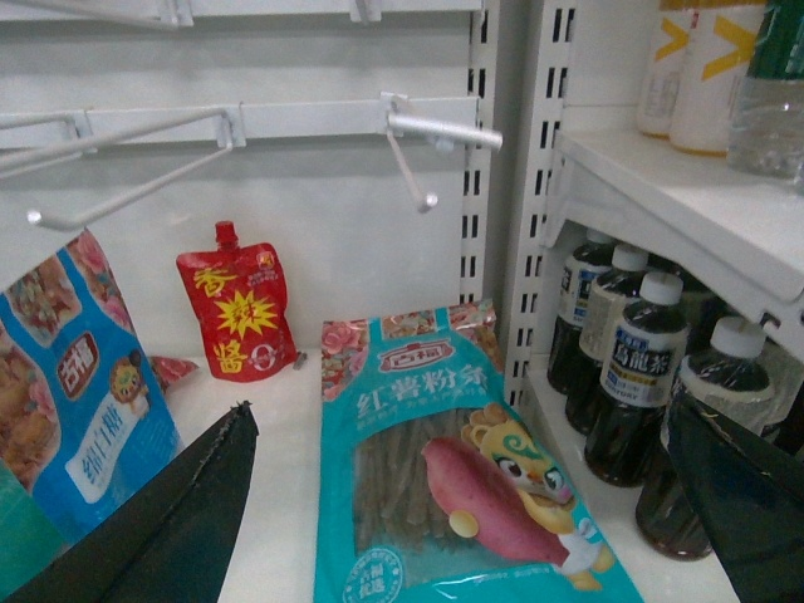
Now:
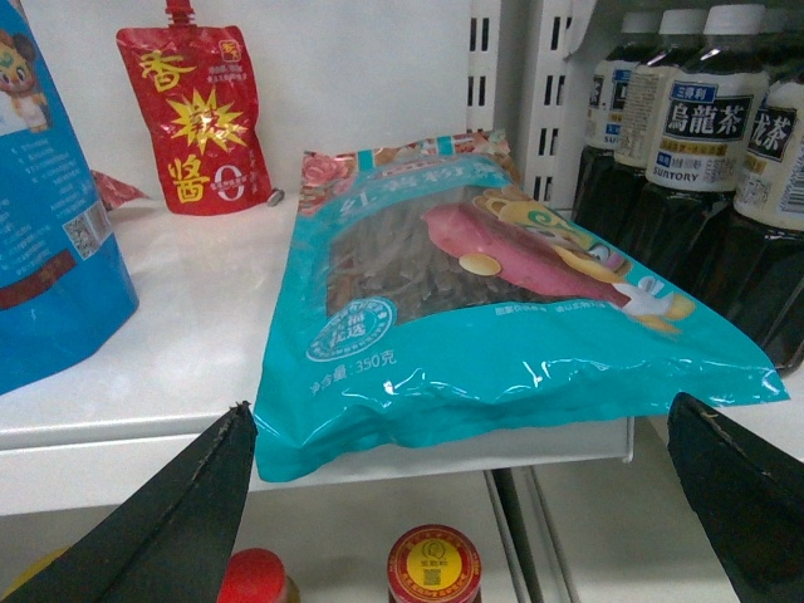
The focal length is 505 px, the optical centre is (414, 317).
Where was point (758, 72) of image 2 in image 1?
[679, 330]
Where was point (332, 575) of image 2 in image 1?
out of view
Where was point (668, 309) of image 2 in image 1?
[596, 559]
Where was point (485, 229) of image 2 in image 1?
[469, 473]
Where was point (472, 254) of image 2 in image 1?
[459, 511]
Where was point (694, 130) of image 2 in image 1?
[632, 366]
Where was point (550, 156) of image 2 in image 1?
[531, 313]
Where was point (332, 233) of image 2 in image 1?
[352, 439]
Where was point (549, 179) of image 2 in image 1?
[530, 330]
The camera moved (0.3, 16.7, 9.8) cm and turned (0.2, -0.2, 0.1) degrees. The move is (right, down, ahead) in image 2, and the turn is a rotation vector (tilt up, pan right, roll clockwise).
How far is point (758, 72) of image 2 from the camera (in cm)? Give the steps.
Same point in image 1: (679, 330)
Lens distortion: small
Without the rotation = (679, 330) rotated by (-0.2, 0.2, -0.1) degrees = (681, 331)
Parallax in y = 331 - 72 = 259 px
Pixels from centre = 331 - 317 = 14 px
Depth = (focal length · move down - pixels from centre · move ahead) / parallax = (505 · 16.7 - 14 · 9.8) / 259 = (8433.5 - 137.2) / 259 = 8296.3 / 259 = 32.0 cm
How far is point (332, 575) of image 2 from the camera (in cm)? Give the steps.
Same point in image 1: out of view, so can't triangulate
Depth ≈ 46.8 cm
